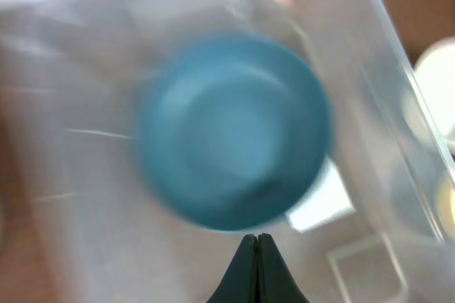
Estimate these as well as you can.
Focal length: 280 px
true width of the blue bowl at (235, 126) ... 20.0 cm
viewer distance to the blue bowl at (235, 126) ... 32.9 cm
